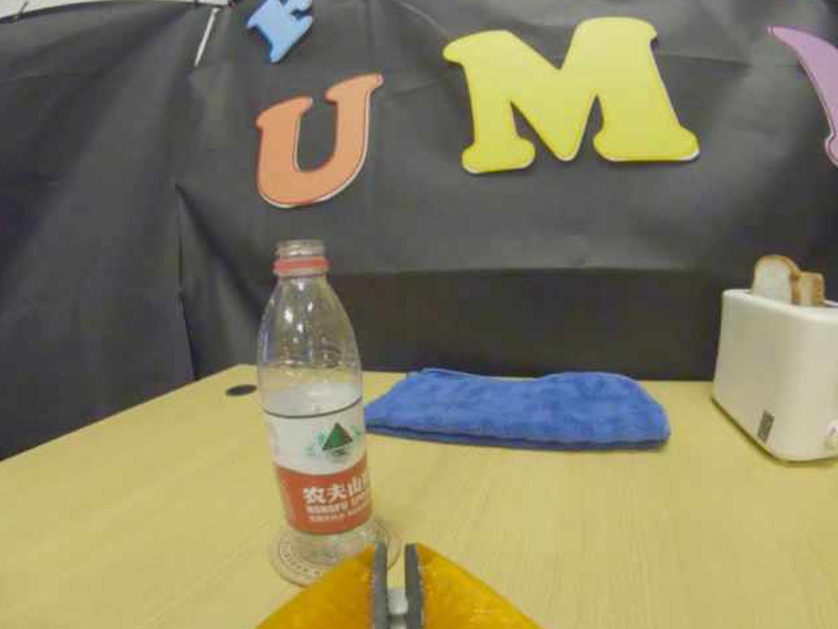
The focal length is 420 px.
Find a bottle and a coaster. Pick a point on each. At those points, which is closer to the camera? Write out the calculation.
Bottle: pixel (305, 342), depth ≈ 21.8 cm
Coaster: pixel (299, 573), depth ≈ 24.2 cm
Compare the depths: 21.8 < 24.2
Answer: bottle
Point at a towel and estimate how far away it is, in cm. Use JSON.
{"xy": [580, 408], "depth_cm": 44.7}
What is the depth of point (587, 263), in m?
0.54
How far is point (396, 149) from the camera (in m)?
0.65
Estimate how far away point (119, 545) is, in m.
0.26
